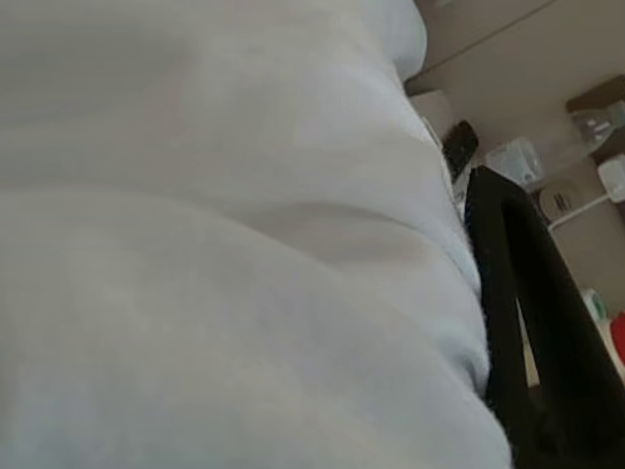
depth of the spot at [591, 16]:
1024 mm
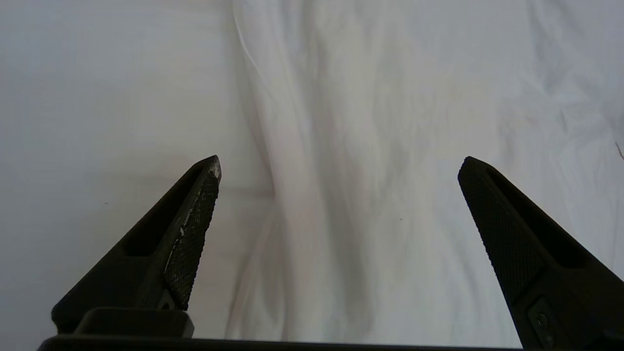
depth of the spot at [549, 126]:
336 mm
